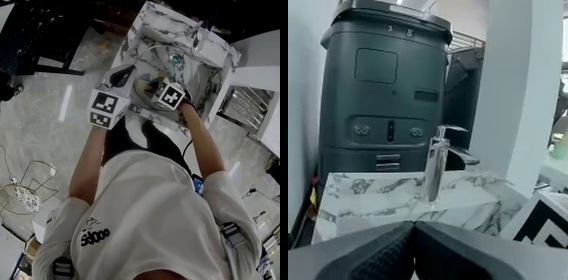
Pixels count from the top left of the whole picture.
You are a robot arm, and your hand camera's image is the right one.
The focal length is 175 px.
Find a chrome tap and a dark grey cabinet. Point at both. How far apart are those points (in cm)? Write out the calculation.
Chrome tap: pixel (435, 167), depth ≈ 36.1 cm
Dark grey cabinet: pixel (384, 93), depth ≈ 66.3 cm
Difference in the image plane ≈ 28.2 cm
Depth difference = 66.3 − 36.1 = 30.2 cm
Straight-line distance = √(difference in the image plane² + depth difference²) = √(28.2² + 30.2²) = 41.3 cm
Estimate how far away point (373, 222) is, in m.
0.311
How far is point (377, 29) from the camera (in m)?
0.594
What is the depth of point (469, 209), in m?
0.388
